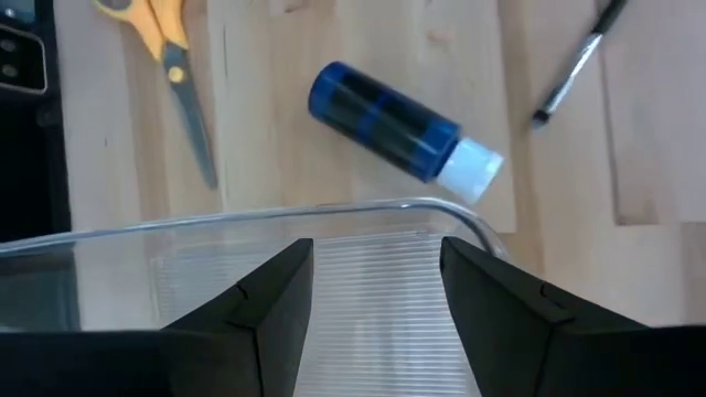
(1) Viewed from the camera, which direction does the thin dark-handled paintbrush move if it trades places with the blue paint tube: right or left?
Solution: Left
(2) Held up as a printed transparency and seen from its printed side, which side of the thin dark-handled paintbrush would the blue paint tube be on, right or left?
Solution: Left
